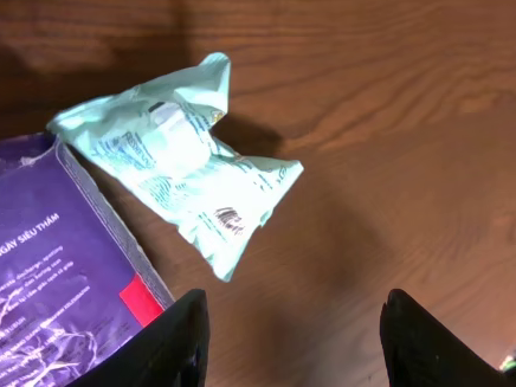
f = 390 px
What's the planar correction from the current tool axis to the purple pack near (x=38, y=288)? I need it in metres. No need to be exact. 0.09 m to the left; 0.02 m down
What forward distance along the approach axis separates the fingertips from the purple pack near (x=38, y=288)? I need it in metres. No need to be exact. 0.03 m
